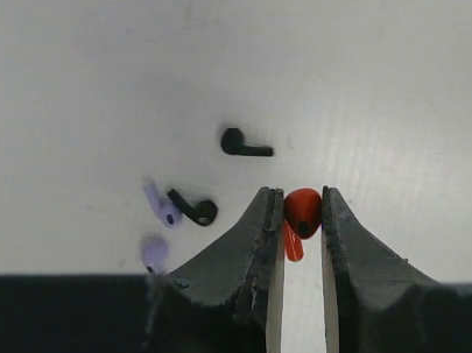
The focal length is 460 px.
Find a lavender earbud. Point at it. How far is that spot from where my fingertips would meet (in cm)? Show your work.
Where the fingertips would meet: pixel (303, 197), depth ≈ 14.9 cm
Lavender earbud: pixel (167, 212), depth ≈ 27.1 cm
Forward = object depth - fingertip depth = 27.1 - 14.9 = 12.2 cm
Right of the fingertips ≈ -8.1 cm
Down from the fingertips ≈ 2.4 cm
Total distance = √(forward² + right² + down²) = √(12.2² + (-8.1)² + 2.4²) = 14.8 cm
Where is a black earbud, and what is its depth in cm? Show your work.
Position in the image: (203, 213)
Edge pixels: (172, 203), (216, 215)
Size in the image = √((216 - 172)² + (215 - 203)²) = 46 px
Actual size ≈ 2.7 cm
Distance = focal length × actual size / size in the image = 460 × 2.7 / 46 = 27.0 cm
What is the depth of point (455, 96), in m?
0.286
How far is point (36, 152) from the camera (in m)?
0.268
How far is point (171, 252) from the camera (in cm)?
28.3
